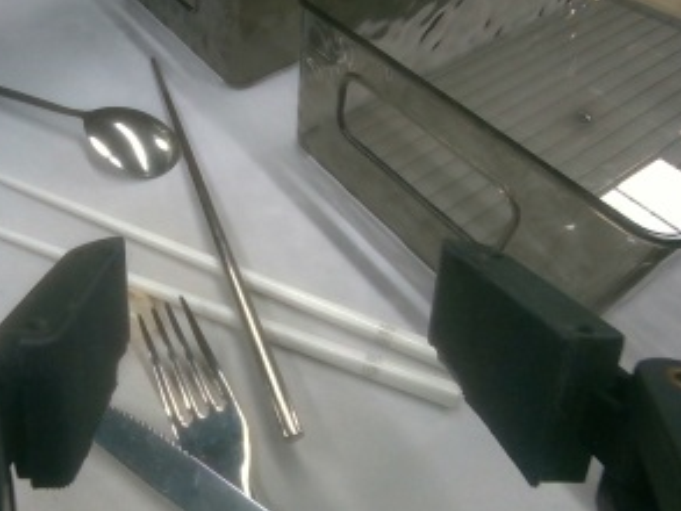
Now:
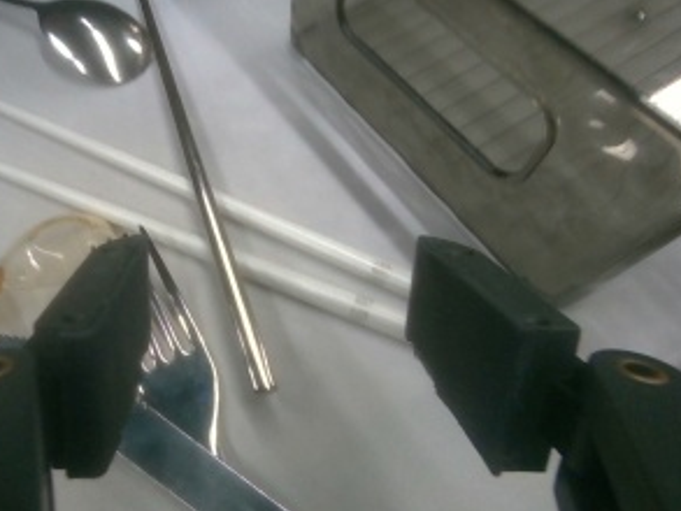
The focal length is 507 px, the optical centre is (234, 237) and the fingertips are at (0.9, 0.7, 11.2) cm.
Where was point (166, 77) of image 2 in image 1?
[192, 171]
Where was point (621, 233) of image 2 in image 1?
[583, 294]
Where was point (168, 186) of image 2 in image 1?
[199, 264]
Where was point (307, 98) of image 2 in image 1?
[314, 188]
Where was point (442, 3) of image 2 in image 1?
[420, 113]
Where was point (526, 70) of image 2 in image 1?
[491, 165]
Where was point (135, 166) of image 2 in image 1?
[169, 246]
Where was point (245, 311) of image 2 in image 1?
[270, 367]
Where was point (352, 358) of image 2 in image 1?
[368, 410]
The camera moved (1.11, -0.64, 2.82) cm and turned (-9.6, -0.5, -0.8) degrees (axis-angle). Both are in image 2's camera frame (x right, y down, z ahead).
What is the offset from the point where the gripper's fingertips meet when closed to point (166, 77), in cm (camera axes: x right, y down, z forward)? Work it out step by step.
Match in image 1: (192, 171)
Lens distortion: small
Without the rotation = (192, 171) rotated by (9.6, 0.5, 0.8) degrees = (197, 81)
Parallax in x = 197 - 166 = 31 px
Pixels from centre = 197 - 234 = -37 px
Depth = (focal length · move right - pixels from centre · move ahead) / parallax = (507 · 1.11 - (-37) · 2.82) / 31 = (562.77 - (-104.34)) / 31 = 667.11 / 31 = 21.5 cm
Right of the camera = (x - centre x) · depth / focal length = (166 - 234) · 21.5 / 507 = -2.9 cm
Down from the camera = (y - centre y) · depth / focal length = (77 - 237) · 21.5 / 507 = -6.8 cm
Offset = (right, down, depth) - fingertips = (-2.9, -6.8, 21.5) - (0.9, 0.7, 11.2) = (-3.8, -7.5, 10.3) cm
Would closing now pinch that exact spot? no
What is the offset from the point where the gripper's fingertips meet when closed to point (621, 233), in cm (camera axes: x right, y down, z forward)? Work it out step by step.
Match in image 1: (583, 294)
Lens distortion: small
Without the rotation = (583, 294) rotated by (9.6, 0.5, 0.8) degrees = (587, 214)
Parallax in x = 587 - 621 = -34 px
Pixels from centre = 587 - 234 = 353 px
Depth = (focal length · move right - pixels from centre · move ahead) / parallax = (507 · 1.11 - 353 · 2.82) / (-34) = (562.77 - 995.46) / (-34) = -432.69 / (-34) = 12.7 cm
Right of the camera = (x - centre x) · depth / focal length = (621 - 234) · 12.7 / 507 = 9.7 cm
Down from the camera = (y - centre y) · depth / focal length = (233 - 237) · 12.7 / 507 = -0.1 cm
Offset = (right, down, depth) - fingertips = (9.7, -0.1, 12.7) - (0.9, 0.7, 11.2) = (8.8, -0.8, 1.5) cm
Would closing now pinch that exact spot? no
